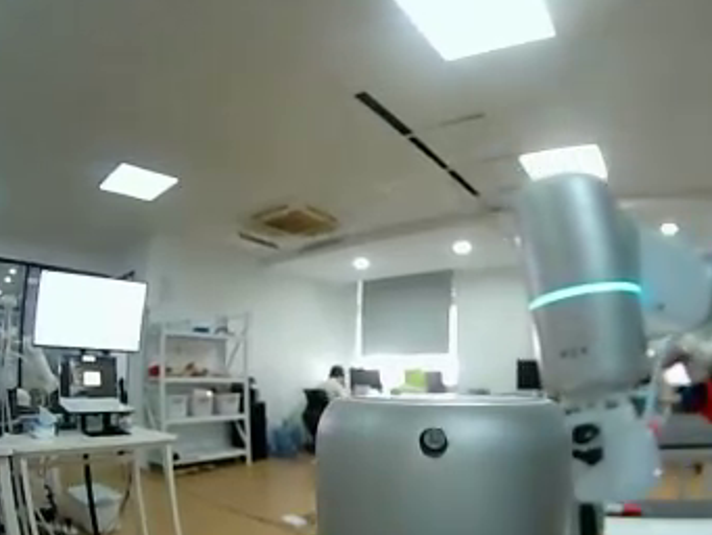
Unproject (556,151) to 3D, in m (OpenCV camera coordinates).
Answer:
(1.407, -0.907, 2.944)

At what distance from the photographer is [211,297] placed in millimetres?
5139

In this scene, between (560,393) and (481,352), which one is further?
(481,352)

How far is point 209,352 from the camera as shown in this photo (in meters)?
5.04

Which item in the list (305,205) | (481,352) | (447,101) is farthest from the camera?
(481,352)

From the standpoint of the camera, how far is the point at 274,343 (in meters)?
5.57

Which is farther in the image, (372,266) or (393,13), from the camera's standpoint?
(372,266)

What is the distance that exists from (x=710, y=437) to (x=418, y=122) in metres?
2.48

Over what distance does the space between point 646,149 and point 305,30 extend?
8.021ft

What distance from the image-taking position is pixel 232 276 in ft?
17.69

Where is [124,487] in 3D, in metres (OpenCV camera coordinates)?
(-2.061, 1.672, 3.032)

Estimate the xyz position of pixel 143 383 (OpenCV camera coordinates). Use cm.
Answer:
(-239.2, 112.2, 435.8)

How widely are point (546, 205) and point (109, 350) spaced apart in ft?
7.28

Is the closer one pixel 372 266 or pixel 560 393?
pixel 560 393

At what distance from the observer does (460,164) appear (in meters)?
3.34

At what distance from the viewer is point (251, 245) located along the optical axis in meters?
5.32

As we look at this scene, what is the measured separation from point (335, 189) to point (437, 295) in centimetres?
221.8

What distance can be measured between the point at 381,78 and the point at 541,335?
7.784ft

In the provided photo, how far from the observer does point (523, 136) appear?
2864 millimetres

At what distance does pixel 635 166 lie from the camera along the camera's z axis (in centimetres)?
293.0

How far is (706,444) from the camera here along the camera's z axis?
3.536ft

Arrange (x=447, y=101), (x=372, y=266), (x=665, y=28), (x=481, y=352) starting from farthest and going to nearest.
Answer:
1. (x=372, y=266)
2. (x=481, y=352)
3. (x=447, y=101)
4. (x=665, y=28)

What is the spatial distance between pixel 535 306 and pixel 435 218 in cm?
421.4
